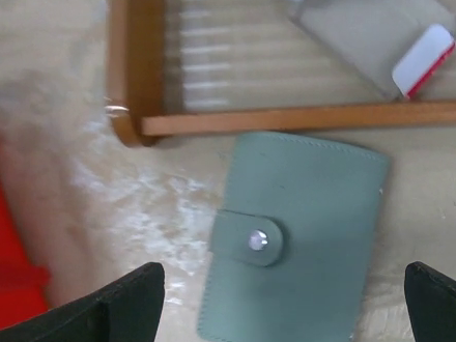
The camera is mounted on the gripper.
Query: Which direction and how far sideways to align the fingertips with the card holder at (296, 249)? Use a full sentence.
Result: In the left-right direction, the card holder is displaced from the claw by 6 mm to the right.
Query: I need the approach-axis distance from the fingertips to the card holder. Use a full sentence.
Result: Measured along the approach axis, the fingertips are short of the card holder by 33 mm.
